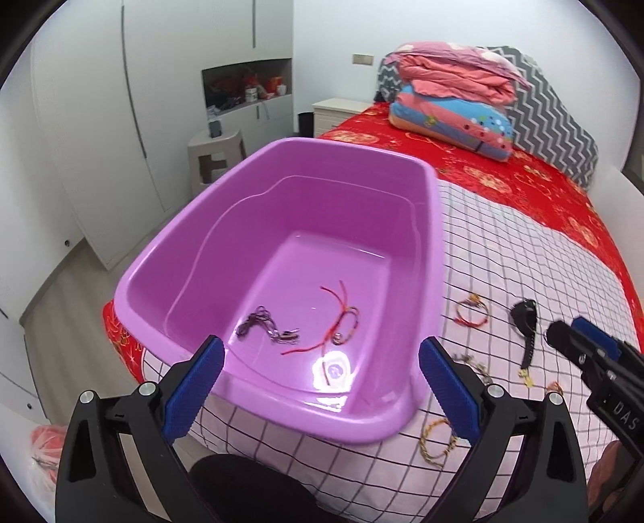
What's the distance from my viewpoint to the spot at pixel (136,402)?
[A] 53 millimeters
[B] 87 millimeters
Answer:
[A] 53 millimeters
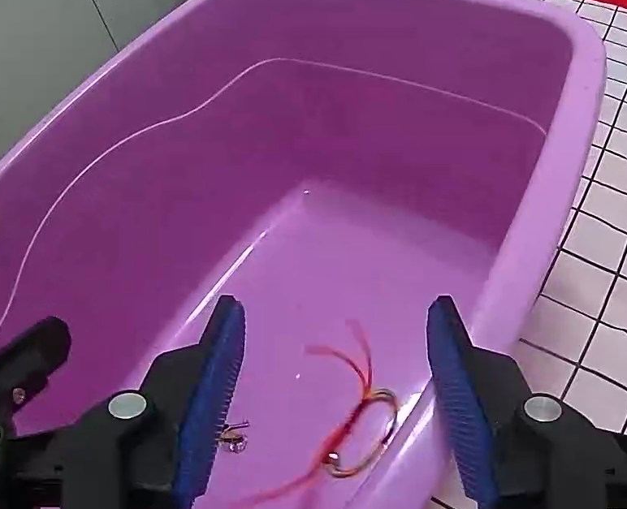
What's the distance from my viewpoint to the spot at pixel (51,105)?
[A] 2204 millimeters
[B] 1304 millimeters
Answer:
[B] 1304 millimeters
